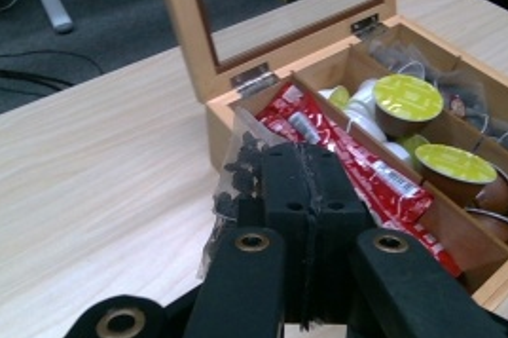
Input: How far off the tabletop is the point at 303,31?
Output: 8.9 centimetres
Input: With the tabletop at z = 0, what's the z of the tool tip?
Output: 20.5 centimetres
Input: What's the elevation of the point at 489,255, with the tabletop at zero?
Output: 6.2 centimetres
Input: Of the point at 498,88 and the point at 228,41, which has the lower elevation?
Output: the point at 498,88
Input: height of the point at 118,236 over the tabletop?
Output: 0.0 centimetres
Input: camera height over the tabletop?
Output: 29.6 centimetres
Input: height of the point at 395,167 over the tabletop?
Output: 7.3 centimetres
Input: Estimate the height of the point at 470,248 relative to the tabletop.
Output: 5.5 centimetres
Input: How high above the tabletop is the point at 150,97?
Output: 0.0 centimetres
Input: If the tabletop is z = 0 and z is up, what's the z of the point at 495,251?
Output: 6.8 centimetres
